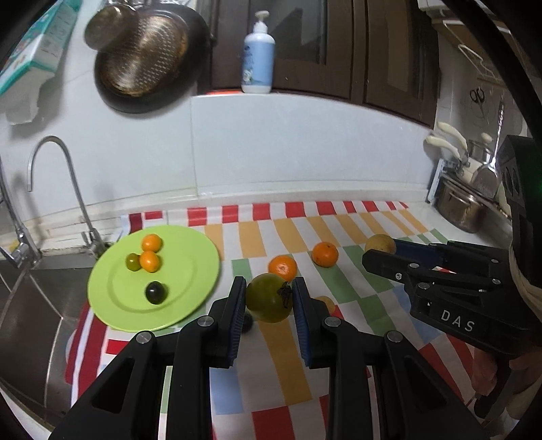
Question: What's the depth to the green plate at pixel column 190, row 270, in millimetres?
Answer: 288 mm from the camera.

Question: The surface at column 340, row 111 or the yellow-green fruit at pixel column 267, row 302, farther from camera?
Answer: The surface at column 340, row 111 is further away.

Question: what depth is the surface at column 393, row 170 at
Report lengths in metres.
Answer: I'd estimate 0.491 m.

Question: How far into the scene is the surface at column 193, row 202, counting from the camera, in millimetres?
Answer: Its depth is about 402 mm.

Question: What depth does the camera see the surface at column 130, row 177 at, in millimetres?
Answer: That's 349 mm.

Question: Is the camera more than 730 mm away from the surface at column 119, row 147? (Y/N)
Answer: N.

